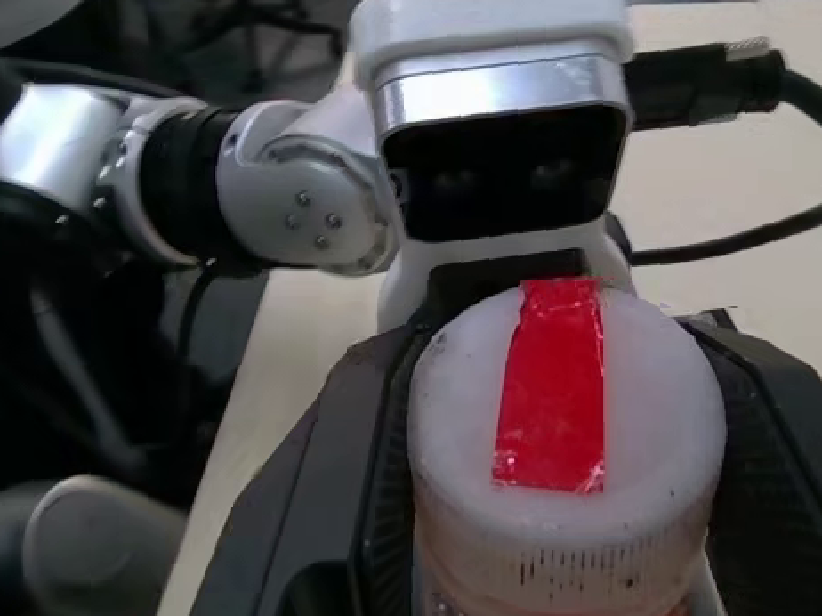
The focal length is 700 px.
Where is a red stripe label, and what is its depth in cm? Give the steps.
Pixel: (550, 422)
Endpoints: (504, 386), (602, 386)
Apparent size = 602 - 504 = 98 px
Physical size ≈ 1.1 cm
Distance = focal length * physical size / apparent size = 700 * 1.1 / 98 = 7.9 cm
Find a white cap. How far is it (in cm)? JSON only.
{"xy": [557, 572], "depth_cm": 6.9}
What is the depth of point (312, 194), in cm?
23.1
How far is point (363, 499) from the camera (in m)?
0.062
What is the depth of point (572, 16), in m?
0.108
